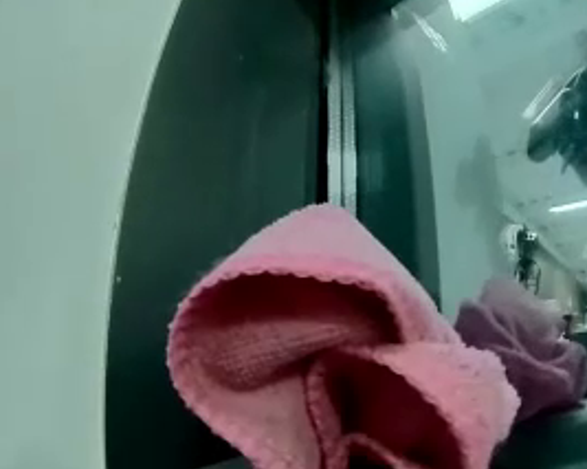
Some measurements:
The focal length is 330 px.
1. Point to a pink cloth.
[328, 373]
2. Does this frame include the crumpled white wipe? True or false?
false
